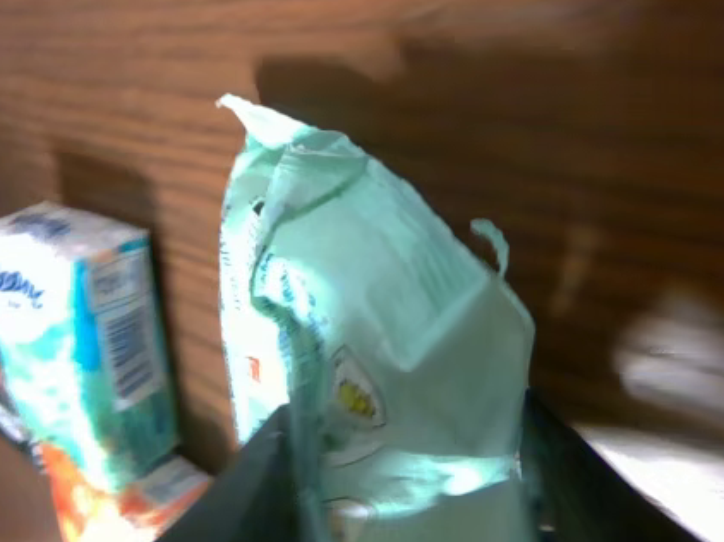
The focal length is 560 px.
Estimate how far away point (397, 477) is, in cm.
7.6
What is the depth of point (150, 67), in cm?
13.4
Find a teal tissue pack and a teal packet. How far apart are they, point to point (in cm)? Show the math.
Teal tissue pack: pixel (62, 259), depth ≈ 13.6 cm
Teal packet: pixel (378, 328), depth ≈ 7.5 cm
Difference in the image plane ≈ 8.0 cm
Depth difference = 13.6 - 7.5 = 6.1 cm
Distance = sqrt(difference in the image plane^2 + depth difference^2) = sqrt(8.0^2 + 6.1^2) = 10.1 cm
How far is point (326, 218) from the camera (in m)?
0.082
